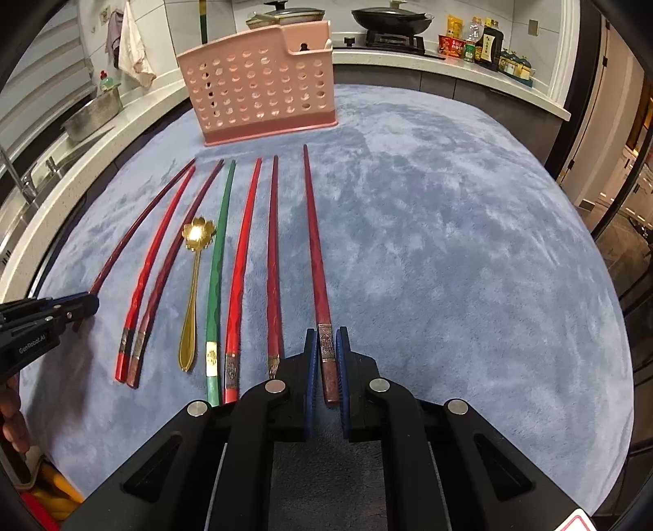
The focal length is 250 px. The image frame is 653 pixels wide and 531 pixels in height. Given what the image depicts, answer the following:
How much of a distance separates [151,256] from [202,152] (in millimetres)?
174

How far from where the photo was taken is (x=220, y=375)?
0.12 metres

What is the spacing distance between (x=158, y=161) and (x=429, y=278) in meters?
0.38

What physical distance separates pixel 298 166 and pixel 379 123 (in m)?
0.13

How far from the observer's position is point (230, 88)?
0.726 feet

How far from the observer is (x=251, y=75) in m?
0.21

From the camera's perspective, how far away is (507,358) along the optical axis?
0.11m

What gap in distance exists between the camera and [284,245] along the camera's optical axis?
0.561ft

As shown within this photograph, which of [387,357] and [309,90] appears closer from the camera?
[387,357]

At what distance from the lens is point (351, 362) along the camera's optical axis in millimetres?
93

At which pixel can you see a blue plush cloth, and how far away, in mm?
(449, 244), 160 mm

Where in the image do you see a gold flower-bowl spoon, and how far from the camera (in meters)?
[199,235], 0.172 meters

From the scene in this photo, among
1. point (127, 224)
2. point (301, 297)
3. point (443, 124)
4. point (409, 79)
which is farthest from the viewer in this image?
point (409, 79)

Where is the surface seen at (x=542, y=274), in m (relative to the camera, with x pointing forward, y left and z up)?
(0.140, -0.161, 0.000)

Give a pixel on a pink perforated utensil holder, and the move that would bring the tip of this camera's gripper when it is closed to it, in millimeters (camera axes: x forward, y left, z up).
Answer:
(261, 90), offset (100, 78, 250)

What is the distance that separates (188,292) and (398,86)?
83.0 centimetres

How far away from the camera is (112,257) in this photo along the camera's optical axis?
179 millimetres

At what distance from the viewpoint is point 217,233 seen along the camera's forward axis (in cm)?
18.1

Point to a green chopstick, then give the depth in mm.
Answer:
(214, 286), 153 mm

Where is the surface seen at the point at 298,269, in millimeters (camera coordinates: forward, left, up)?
(159, 18, 3)

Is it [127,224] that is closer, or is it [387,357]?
[387,357]
